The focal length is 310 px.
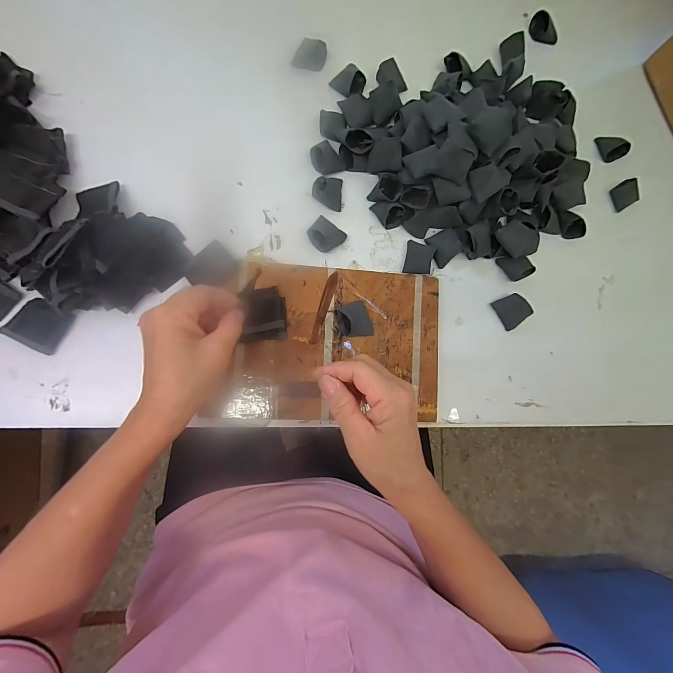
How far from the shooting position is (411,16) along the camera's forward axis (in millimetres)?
459

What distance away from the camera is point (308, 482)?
354 mm

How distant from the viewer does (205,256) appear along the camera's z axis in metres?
0.355

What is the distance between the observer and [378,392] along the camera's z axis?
0.220m

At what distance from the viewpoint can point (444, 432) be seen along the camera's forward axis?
45.01 inches

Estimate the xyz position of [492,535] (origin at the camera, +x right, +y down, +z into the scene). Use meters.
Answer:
(0.574, 0.732, 1.136)

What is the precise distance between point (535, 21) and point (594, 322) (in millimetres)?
444

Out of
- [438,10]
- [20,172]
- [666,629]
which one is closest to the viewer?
[20,172]

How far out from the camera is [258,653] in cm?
18.3

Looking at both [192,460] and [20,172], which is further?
[192,460]

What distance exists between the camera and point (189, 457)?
0.427 metres

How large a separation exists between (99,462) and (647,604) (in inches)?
54.77

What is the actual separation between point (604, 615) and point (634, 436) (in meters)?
0.681

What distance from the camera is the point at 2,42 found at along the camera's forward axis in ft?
1.158

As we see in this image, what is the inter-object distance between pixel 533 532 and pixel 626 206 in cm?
120.4

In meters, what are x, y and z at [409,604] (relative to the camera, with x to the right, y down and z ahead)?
(0.057, 0.208, 0.240)

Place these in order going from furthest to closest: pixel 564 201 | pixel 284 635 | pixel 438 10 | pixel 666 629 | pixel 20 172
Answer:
1. pixel 666 629
2. pixel 438 10
3. pixel 564 201
4. pixel 20 172
5. pixel 284 635

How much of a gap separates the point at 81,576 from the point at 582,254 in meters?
0.630

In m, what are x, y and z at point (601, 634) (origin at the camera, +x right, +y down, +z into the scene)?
(0.683, 0.767, 0.795)

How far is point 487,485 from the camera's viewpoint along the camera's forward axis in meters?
1.154

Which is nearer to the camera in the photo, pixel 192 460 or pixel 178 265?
pixel 178 265

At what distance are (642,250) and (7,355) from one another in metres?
0.796
